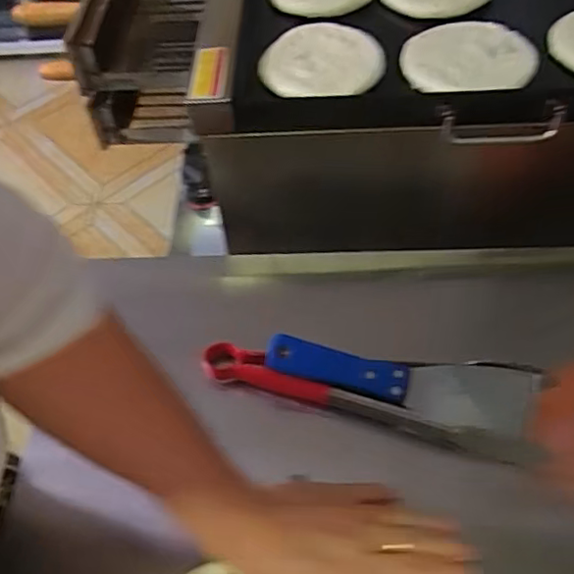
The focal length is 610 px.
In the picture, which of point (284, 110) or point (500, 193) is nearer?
point (284, 110)

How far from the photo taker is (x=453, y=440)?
1.644ft

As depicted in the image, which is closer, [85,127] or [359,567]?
[359,567]

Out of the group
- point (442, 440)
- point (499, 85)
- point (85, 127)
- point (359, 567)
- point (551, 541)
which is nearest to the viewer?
point (359, 567)

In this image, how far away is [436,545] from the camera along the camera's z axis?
1.417 ft

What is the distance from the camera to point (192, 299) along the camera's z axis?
757mm

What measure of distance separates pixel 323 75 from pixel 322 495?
1.319 feet

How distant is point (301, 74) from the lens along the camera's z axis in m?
0.614

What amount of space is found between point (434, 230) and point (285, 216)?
0.168m

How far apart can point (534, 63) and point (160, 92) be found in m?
0.429

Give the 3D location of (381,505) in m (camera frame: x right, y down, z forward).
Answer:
(0.068, 0.158, 0.448)

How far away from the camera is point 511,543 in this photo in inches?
25.67

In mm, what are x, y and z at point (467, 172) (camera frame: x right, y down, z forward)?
(181, -116, 617)

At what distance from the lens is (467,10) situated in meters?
0.673

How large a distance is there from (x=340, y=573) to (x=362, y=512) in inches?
1.79

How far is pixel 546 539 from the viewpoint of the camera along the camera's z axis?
632mm

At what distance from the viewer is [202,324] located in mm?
776

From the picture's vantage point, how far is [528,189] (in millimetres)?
635

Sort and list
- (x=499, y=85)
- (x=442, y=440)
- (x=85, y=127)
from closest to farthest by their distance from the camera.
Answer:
(x=442, y=440) < (x=499, y=85) < (x=85, y=127)

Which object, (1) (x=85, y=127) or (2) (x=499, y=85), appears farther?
(1) (x=85, y=127)

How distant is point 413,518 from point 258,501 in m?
0.114

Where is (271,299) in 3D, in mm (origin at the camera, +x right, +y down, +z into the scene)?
(-20, 16, 763)

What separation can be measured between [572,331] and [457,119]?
0.994ft
